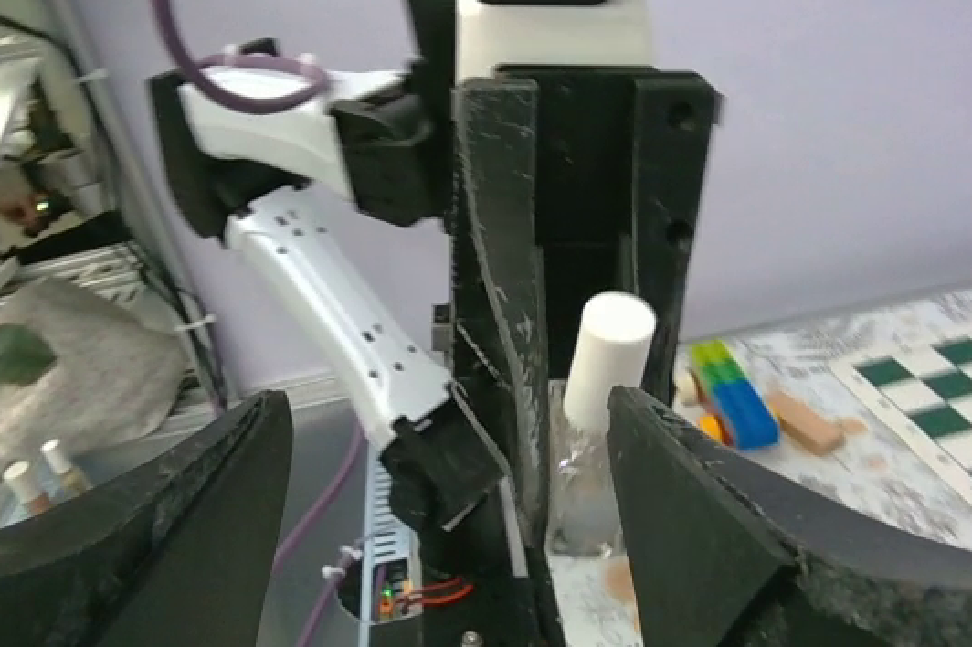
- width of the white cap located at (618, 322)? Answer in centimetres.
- 1.5 centimetres
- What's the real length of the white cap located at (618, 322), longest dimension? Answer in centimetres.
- 3.3 centimetres
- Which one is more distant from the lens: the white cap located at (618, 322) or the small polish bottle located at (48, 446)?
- the small polish bottle
